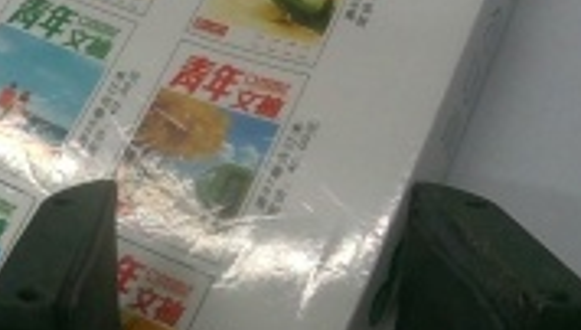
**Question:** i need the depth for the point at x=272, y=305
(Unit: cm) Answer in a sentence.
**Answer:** The camera is separated from the point at x=272, y=305 by 9.4cm.

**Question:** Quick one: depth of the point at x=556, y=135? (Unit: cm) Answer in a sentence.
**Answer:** The distance between the lens and the point at x=556, y=135 is 13.1cm.

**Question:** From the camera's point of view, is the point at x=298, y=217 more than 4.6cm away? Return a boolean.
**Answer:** true

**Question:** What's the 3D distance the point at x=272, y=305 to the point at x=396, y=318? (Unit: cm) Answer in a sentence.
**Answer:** The real-world distance between the point at x=272, y=305 and the point at x=396, y=318 is approximately 2.0cm.

